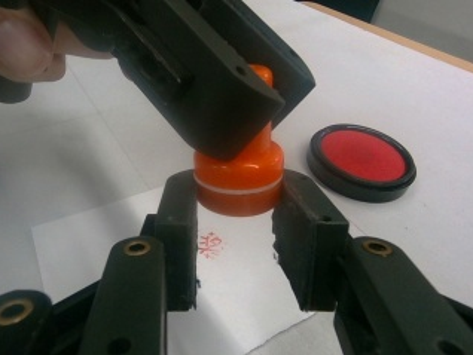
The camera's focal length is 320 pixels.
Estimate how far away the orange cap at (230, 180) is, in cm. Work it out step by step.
Actual size ≈ 2.3 cm
Opposite edges: (198, 194), (283, 160)
Size in the image = sqrt((283 - 198)^2 + (194 - 160)^2) = 92 px
Distance from the camera = focal length * actual size / size in the image = 320 * 2.3 / 92 = 8.0 cm
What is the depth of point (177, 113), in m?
0.077
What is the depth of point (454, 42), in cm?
133.0
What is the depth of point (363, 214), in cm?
19.3
